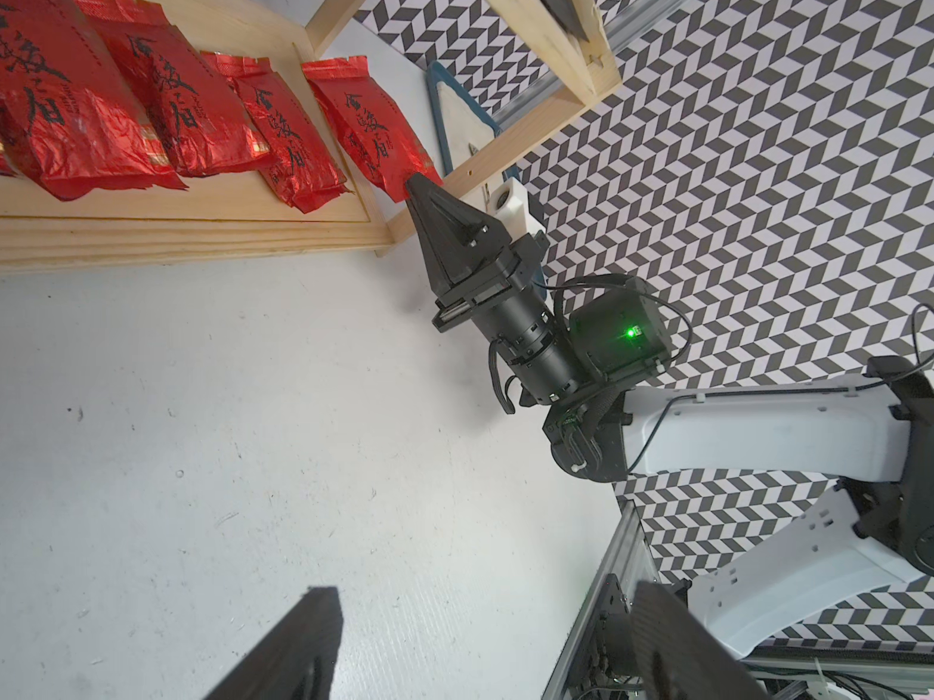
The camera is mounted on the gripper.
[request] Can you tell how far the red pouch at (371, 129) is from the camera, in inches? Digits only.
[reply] 11.6
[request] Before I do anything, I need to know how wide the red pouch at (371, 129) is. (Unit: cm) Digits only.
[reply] 5.3
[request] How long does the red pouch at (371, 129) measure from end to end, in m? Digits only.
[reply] 0.102
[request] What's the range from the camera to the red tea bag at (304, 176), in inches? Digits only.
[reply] 10.7
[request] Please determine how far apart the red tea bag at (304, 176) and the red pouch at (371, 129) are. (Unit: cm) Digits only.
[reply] 6.3
